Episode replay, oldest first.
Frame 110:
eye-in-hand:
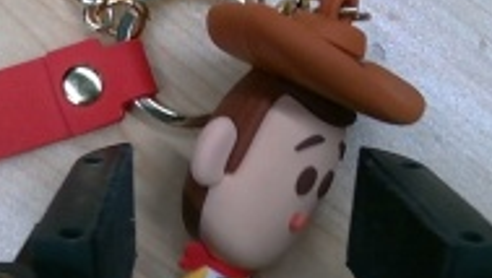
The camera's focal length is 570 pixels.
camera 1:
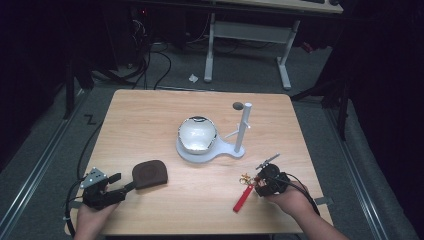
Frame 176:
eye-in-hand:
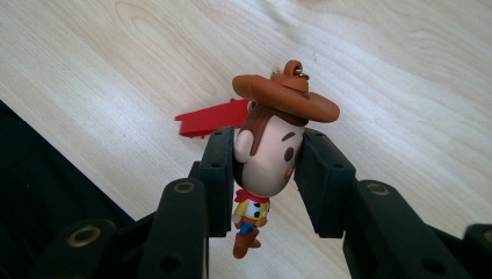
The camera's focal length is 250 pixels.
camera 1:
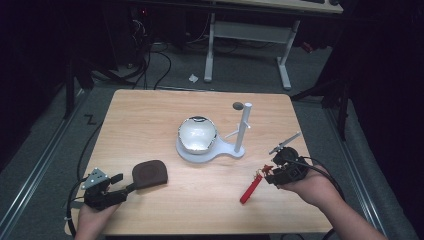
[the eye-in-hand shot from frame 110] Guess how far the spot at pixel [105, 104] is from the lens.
10.6 cm
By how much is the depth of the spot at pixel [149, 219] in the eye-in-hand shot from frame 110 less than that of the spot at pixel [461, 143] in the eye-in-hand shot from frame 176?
10.0 cm
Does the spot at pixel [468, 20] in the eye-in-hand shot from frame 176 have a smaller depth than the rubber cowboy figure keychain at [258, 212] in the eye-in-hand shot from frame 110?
no
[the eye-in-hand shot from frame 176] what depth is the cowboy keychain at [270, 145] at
9.0 cm
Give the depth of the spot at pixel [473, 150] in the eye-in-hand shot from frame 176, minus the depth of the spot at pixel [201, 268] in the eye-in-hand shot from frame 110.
11.3 cm
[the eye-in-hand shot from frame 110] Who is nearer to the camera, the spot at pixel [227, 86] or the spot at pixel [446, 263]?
the spot at pixel [446, 263]
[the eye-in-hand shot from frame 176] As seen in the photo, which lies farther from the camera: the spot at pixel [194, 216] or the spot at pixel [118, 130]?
the spot at pixel [118, 130]
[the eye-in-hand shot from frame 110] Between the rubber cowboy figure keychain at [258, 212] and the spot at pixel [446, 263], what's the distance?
3.2 cm
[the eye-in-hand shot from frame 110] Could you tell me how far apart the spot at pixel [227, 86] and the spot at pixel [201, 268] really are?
3.8 cm
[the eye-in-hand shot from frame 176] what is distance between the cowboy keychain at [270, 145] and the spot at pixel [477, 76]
23.2 cm
